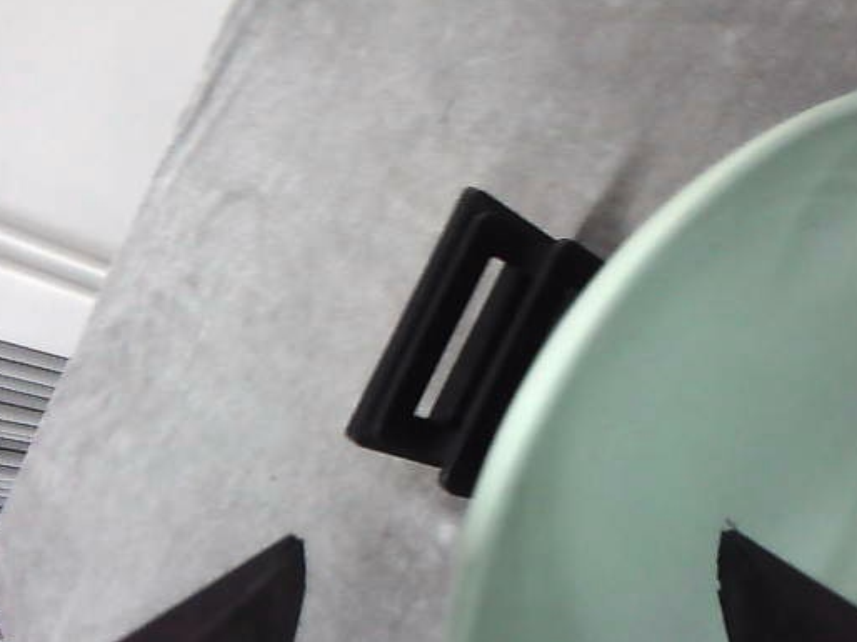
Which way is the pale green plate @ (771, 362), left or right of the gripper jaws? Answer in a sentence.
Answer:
Measured against the claw, the pale green plate @ (771, 362) lies right.
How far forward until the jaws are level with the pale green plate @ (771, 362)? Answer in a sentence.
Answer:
The forward offset of the pale green plate @ (771, 362) from the gripper's fingertips along the gripper's pointing direction is 48mm.
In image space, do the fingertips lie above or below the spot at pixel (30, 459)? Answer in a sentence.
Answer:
The fingertips appear below the spot at pixel (30, 459) in the shot.
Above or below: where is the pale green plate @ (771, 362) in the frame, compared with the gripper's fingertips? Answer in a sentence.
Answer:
In the frame, the pale green plate @ (771, 362) is above the gripper's fingertips.
